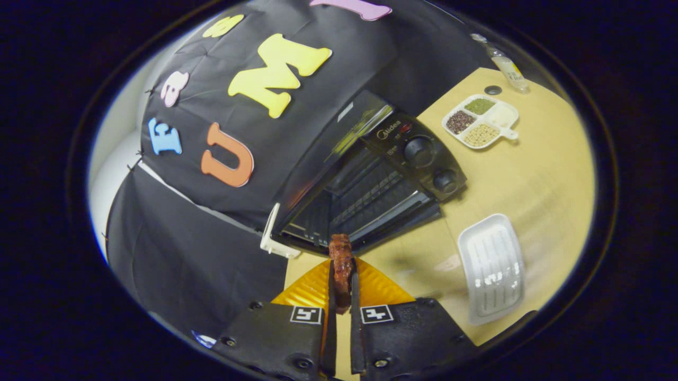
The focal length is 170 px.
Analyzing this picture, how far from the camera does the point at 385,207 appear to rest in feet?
1.057

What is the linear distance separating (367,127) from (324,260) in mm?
424

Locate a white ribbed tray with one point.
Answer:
(492, 266)

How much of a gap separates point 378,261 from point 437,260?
0.429ft

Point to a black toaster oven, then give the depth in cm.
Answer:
[370,179], 40.9 cm

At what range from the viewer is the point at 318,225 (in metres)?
0.391

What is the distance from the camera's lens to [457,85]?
1.046 feet

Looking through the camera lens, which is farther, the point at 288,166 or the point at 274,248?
the point at 288,166

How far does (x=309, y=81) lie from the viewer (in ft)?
1.417

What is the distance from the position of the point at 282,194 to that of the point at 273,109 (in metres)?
0.413

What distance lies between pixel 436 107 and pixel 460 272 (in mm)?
482

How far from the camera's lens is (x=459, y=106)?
0.947 feet

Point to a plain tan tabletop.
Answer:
(535,174)

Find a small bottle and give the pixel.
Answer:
(507, 67)

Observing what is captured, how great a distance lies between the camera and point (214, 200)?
746 millimetres

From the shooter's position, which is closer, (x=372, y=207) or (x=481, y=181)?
(x=481, y=181)

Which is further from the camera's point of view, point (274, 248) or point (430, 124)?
point (274, 248)

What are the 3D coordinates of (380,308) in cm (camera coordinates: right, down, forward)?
(1.8, 6.4, 6.2)

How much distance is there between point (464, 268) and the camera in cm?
16.4

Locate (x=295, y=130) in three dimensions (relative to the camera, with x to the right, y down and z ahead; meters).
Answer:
(-0.172, -0.256, 0.549)

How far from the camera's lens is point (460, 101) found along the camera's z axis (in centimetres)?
30.1
